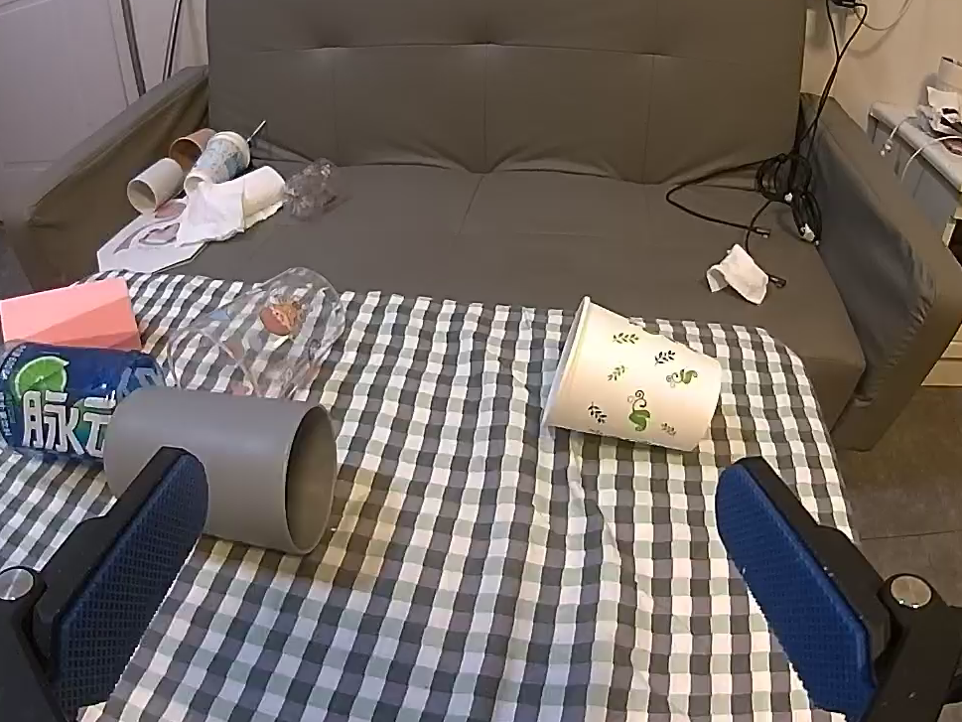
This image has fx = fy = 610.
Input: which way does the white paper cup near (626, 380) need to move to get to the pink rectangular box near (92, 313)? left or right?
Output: left
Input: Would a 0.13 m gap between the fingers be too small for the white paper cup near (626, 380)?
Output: no
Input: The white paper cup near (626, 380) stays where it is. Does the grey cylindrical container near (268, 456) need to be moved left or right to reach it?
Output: right
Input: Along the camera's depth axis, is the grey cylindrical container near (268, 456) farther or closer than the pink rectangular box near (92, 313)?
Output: closer
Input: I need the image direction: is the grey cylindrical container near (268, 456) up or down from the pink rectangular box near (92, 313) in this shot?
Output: down
